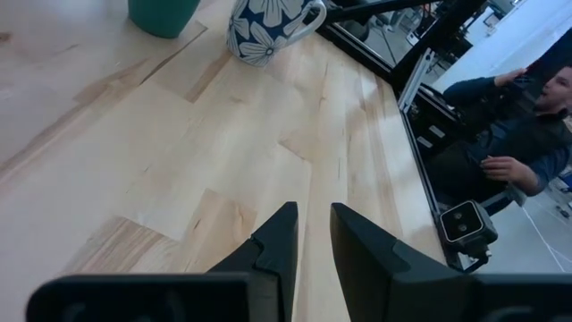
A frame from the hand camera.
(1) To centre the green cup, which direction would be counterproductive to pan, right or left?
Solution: right
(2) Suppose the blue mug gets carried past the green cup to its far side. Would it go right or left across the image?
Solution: left
